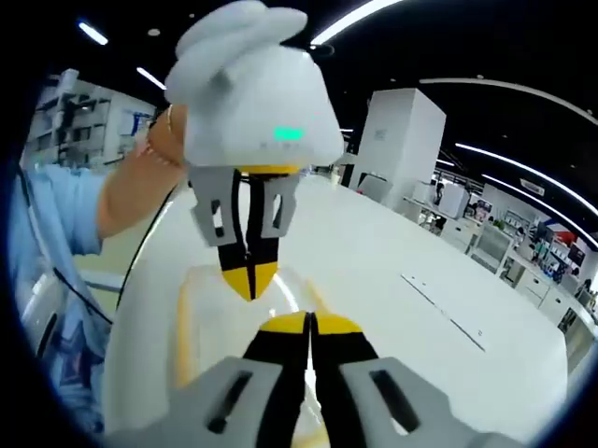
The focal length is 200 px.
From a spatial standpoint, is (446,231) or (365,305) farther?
(446,231)

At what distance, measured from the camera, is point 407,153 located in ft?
8.470

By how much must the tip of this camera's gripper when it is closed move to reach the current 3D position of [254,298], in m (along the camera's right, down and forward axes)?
(-0.061, 0.009, 0.034)

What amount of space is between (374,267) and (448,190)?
7.419 ft

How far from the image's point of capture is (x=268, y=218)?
0.139m

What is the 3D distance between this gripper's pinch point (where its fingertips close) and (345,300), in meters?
0.204

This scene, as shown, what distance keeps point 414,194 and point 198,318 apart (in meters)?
2.860

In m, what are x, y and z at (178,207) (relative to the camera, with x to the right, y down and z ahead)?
(-0.384, -0.054, 0.477)

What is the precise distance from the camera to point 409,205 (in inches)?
115.47

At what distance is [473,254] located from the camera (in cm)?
159.9

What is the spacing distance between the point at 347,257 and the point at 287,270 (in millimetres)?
168

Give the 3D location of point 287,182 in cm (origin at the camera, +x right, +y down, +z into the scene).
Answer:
(-1.6, -3.0, 13.3)

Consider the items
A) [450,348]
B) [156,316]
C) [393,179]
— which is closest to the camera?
[156,316]

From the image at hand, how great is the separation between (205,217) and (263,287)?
0.079m

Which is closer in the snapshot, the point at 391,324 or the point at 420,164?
the point at 391,324

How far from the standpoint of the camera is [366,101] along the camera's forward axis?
3425mm

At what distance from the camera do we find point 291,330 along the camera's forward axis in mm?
82

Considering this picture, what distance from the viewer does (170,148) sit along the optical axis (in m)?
0.130

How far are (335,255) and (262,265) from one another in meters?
0.327

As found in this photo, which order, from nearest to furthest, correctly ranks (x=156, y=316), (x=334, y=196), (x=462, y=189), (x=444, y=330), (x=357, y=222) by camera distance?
(x=156, y=316) → (x=444, y=330) → (x=357, y=222) → (x=334, y=196) → (x=462, y=189)

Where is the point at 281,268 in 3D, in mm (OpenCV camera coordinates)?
(-54, 78, 356)

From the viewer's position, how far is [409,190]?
2874 mm

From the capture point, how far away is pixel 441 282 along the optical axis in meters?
0.436

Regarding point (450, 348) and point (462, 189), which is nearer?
point (450, 348)

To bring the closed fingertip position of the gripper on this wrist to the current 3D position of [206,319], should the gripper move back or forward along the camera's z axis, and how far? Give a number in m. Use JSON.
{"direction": "forward", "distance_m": 0.076}

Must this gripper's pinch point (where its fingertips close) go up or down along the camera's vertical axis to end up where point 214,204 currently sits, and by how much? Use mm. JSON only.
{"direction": "up", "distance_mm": 69}

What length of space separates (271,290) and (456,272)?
0.604 m
